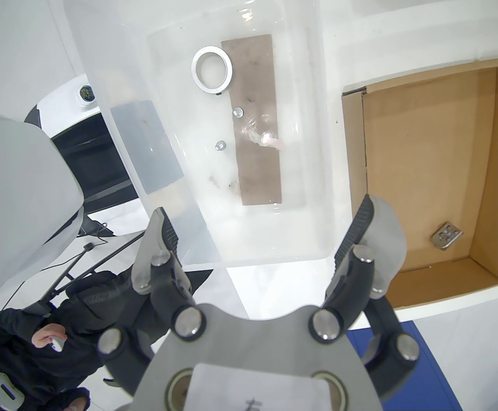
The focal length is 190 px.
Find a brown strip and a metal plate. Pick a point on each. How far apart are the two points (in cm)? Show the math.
Brown strip: pixel (256, 116), depth ≈ 24.5 cm
Metal plate: pixel (446, 235), depth ≈ 27.9 cm
Offset in the image plane ≈ 33.7 cm
Depth offset = 27.9 - 24.5 = 3.4 cm
Distance = sqrt(offset in the image plane^2 + depth offset^2) = sqrt(33.7^2 + 3.4^2) = 33.9 cm
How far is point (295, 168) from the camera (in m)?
0.270
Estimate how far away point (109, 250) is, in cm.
119.9
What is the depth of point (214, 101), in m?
0.239
